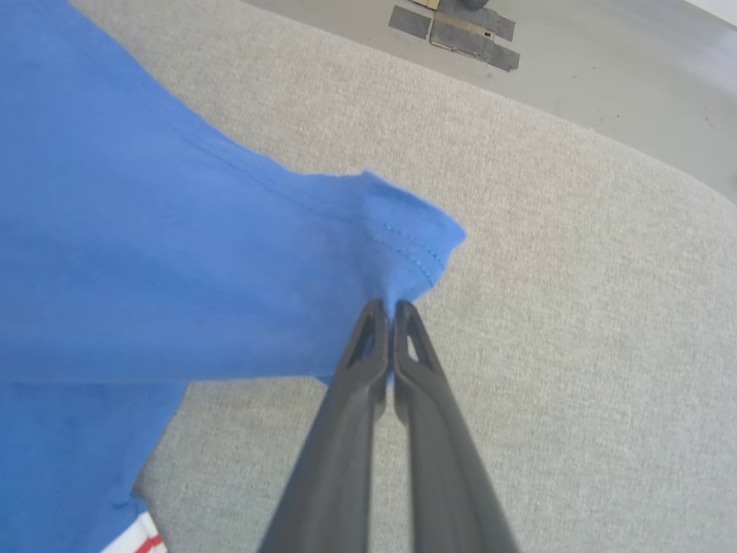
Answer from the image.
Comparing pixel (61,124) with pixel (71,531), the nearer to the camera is pixel (71,531).
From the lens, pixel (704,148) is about 75.6 centimetres away.
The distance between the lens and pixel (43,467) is 16.7 centimetres.
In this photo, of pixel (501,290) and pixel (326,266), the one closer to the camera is pixel (326,266).
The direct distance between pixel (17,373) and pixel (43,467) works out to 4.4 centimetres.
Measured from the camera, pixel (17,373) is 17.0 centimetres away.
